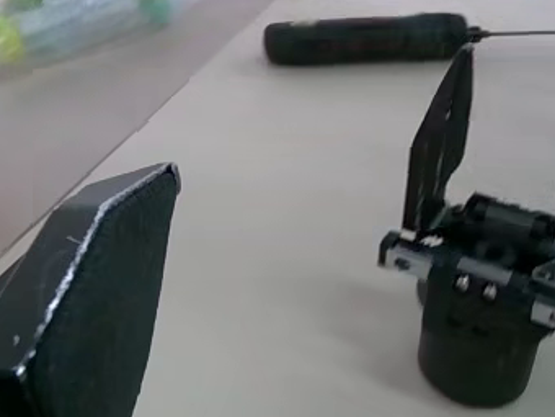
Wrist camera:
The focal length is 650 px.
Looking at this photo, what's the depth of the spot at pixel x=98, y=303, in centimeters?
7.4 centimeters
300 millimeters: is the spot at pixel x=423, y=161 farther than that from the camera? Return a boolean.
false
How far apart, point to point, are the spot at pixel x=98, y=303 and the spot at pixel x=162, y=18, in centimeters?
55.6 centimeters
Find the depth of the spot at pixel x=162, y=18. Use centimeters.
59.2 centimeters
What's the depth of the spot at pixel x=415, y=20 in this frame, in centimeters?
52.0 centimeters
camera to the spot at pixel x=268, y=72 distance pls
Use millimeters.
516 millimeters
